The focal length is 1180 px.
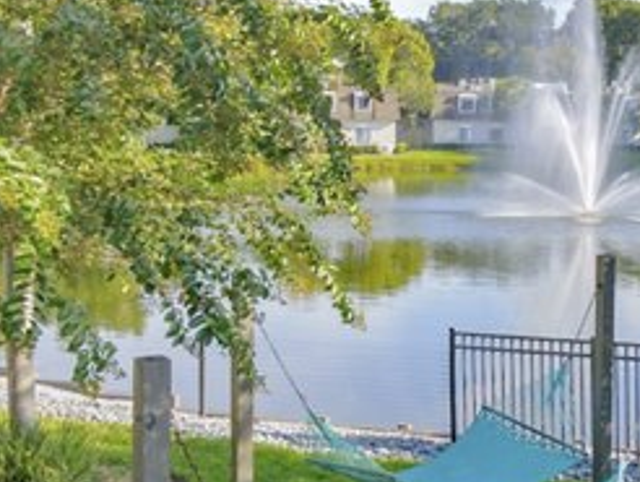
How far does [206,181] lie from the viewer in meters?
4.99

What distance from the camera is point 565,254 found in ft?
77.0

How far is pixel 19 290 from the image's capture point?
3.41 metres

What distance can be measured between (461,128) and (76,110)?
71.8 metres

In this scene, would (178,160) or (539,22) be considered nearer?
(178,160)

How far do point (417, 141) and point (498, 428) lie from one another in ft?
216

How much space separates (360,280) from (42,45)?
17517 mm

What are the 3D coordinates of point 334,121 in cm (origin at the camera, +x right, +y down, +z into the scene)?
(6, -47, 465)

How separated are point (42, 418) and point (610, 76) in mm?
55674

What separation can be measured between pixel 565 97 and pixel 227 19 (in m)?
26.7

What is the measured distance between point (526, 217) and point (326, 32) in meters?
23.7

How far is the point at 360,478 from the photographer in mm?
6901

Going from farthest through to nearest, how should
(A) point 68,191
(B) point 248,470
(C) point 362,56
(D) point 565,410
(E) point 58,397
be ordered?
(E) point 58,397
(D) point 565,410
(B) point 248,470
(C) point 362,56
(A) point 68,191

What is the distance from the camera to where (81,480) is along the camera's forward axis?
304 inches

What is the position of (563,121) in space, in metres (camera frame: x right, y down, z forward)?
(6.35, -3.12, 30.46)

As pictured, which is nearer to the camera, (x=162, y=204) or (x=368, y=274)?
(x=162, y=204)

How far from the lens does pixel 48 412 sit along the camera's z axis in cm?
1130

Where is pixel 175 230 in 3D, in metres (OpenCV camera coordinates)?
(-0.48, -0.03, 4.07)

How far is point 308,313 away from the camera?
732 inches

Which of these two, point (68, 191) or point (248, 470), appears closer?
point (68, 191)

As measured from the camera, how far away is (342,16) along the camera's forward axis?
500 cm

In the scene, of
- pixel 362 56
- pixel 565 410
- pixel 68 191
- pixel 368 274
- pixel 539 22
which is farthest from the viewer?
pixel 539 22

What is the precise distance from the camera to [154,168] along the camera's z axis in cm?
452
